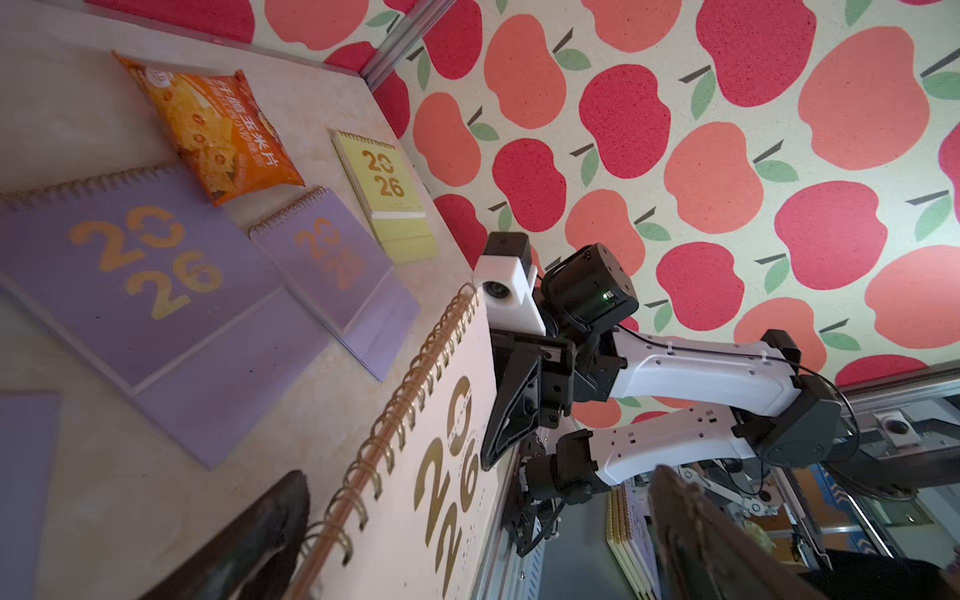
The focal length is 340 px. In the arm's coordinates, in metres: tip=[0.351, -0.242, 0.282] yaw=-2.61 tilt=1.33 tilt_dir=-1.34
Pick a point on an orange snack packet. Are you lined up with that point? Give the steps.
Orange snack packet: pixel (221, 134)
Spot straight below the gripper: (412, 497)
Offset right in the picture ≈ -0.121 m
Offset up in the picture ≈ 0.301 m
Picture right, in the arm's axes = (cos(yaw), sin(yaw)) = (cos(-2.61), sin(-2.61)) = (-0.862, -0.507)
Picture up, in the arm's axes = (-sin(yaw), cos(yaw)) = (0.507, -0.862)
Move = offset right × picture right + offset up × picture up = -0.121 × (-0.862, -0.507) + 0.301 × (0.507, -0.862) = (0.257, -0.198) m
Target = tip + move = (0.351, -0.242) + (0.257, -0.198) = (0.608, -0.440) m
Distance to move = √(0.257² + (-0.198)²) = 0.324 m
Lined up (within 0.02 m)? 0.324 ≥ 0.02, so no
